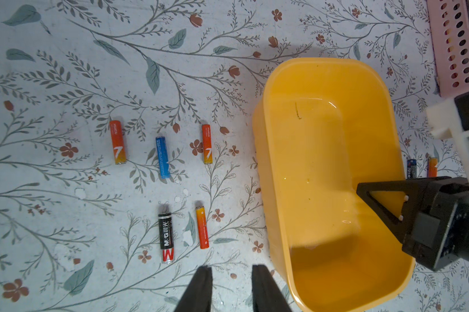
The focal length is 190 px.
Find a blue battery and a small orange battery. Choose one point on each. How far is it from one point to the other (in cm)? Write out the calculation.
Blue battery: at (160, 140), depth ≈ 20.9 cm
Small orange battery: at (207, 142), depth ≈ 22.2 cm
Gap across the image ≈ 4.9 cm
Depth gap = 22.2 - 20.9 = 1.3 cm
Distance = √(gap across the image² + depth gap²) = √(4.9² + 1.3²) = 5.1 cm
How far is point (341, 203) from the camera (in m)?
0.264
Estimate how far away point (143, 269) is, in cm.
20.3
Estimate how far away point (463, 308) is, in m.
0.317
